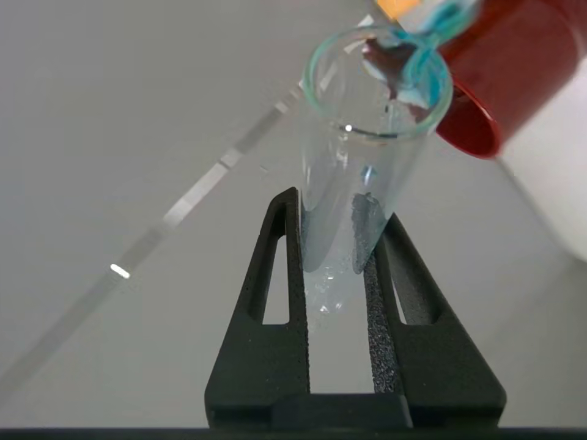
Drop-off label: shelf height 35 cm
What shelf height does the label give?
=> The label gives a shelf height of 35 cm.
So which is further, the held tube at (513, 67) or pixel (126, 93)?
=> Pixel (126, 93).
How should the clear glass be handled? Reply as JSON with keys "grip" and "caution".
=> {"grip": "gentle but secure", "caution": "avoid squeezing hard or dropping it"}
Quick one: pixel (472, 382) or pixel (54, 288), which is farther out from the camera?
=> Pixel (54, 288).
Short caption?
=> Black gripper with a clear glass
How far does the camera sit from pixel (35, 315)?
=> 42.4 cm.
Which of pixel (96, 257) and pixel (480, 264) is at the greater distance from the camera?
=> Pixel (480, 264).
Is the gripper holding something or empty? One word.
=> Holding
